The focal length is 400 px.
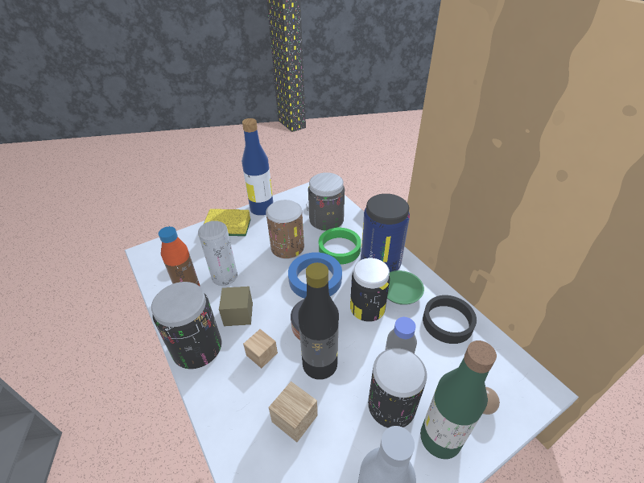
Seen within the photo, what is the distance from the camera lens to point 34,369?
58.88 inches

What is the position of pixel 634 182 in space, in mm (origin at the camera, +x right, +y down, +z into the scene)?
(606, -115, 766)

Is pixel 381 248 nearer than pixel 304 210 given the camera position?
Yes

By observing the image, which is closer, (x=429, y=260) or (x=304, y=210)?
(x=304, y=210)

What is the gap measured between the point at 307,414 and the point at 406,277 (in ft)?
1.14

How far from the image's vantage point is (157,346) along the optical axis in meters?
1.56

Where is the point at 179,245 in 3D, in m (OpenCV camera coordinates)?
(-0.257, 0.008, 0.711)

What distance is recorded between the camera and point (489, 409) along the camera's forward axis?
585 millimetres

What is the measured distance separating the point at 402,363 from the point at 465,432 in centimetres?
11.3

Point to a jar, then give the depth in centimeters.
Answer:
(369, 289), 67.3 centimeters

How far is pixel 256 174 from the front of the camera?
2.922ft

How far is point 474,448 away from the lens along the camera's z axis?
57.2 cm

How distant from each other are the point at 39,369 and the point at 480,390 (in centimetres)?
166.0

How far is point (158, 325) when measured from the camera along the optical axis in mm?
596

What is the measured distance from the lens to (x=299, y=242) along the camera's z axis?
33.09 inches

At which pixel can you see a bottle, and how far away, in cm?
(458, 402), 46.5 cm

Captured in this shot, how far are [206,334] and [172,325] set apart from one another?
0.06m

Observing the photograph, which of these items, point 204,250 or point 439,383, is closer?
point 439,383

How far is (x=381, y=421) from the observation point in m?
0.58
